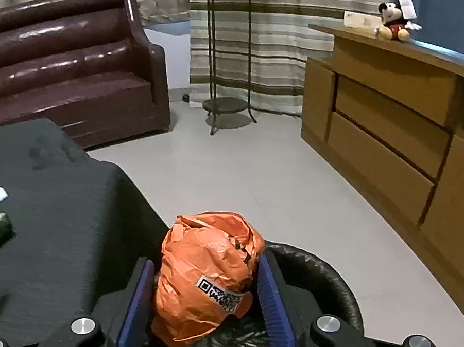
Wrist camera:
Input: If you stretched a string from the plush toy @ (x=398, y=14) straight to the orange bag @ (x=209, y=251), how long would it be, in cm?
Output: ~135.5 centimetres.
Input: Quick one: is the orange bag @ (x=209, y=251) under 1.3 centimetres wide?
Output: No.
